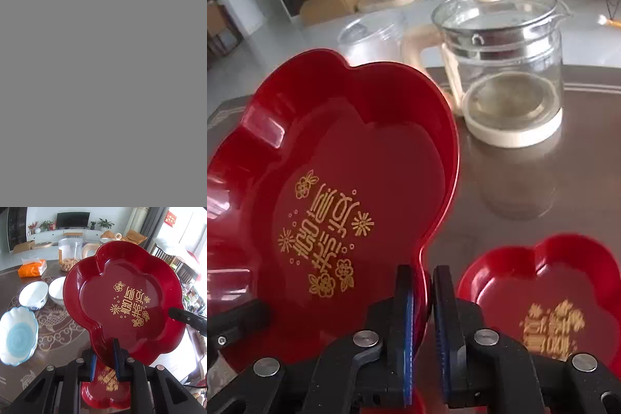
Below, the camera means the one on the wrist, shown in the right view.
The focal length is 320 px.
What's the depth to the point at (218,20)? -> 3170 millimeters
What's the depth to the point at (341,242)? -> 173 millimeters
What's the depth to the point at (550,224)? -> 327 millimeters
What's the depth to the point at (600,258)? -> 256 millimeters
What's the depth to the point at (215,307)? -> 172 millimeters
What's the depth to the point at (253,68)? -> 2630 millimeters
